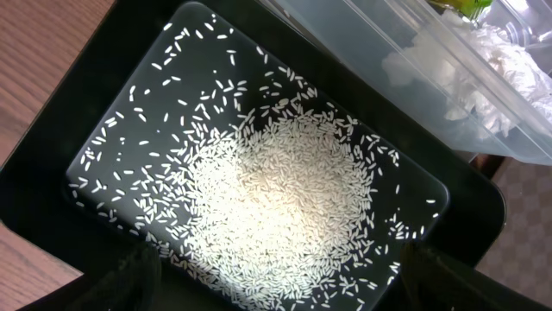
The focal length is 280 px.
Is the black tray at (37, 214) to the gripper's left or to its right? left
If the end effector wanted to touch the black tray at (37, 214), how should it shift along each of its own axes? left: 14.9 centimetres, down: 3.6 centimetres and forward: 6.7 centimetres
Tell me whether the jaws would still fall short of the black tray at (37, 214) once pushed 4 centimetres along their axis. yes
